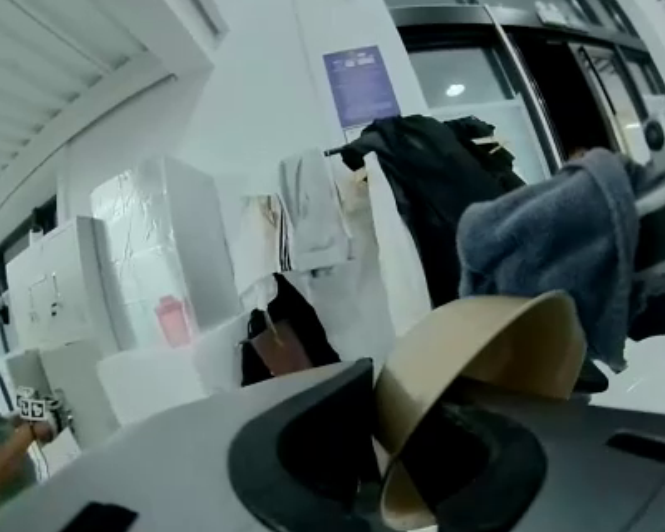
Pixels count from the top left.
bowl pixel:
(494, 361)
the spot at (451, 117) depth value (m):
1.350
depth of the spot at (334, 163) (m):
0.982
